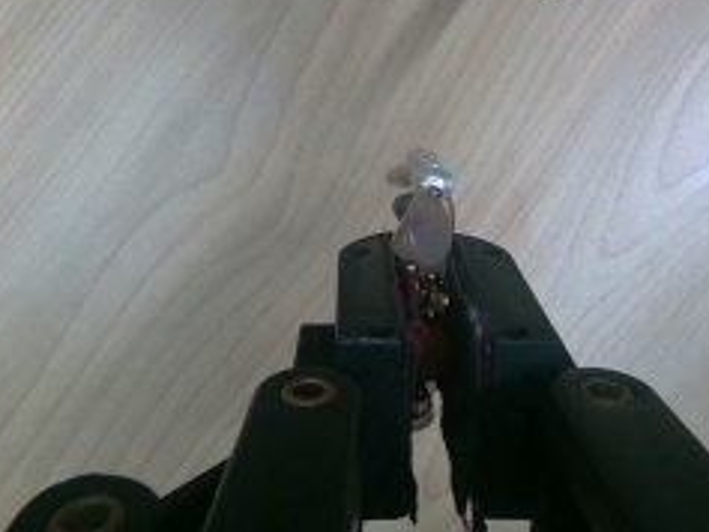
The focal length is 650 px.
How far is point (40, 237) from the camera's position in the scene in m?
0.22

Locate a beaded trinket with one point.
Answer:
(423, 231)

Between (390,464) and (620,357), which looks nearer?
(390,464)

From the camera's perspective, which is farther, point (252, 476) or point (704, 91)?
point (704, 91)

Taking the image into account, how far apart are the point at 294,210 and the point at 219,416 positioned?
7.4 centimetres

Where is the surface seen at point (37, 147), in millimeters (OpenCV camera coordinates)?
(-107, -40, 219)

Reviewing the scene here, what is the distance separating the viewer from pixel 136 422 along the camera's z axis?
0.728 feet

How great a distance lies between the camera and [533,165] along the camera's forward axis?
8.27 inches

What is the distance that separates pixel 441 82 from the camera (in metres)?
0.21

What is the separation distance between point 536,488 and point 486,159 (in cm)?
14.6

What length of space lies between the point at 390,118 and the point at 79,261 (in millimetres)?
115

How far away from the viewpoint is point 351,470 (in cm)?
6.3

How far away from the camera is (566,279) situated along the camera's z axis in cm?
21.1

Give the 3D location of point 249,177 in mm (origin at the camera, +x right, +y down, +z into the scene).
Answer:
(-35, -29, 216)

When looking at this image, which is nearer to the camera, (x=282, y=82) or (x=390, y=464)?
(x=390, y=464)

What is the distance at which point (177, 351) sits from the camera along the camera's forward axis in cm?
22.0

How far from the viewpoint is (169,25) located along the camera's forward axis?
21.4cm

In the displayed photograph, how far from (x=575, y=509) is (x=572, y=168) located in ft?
0.52
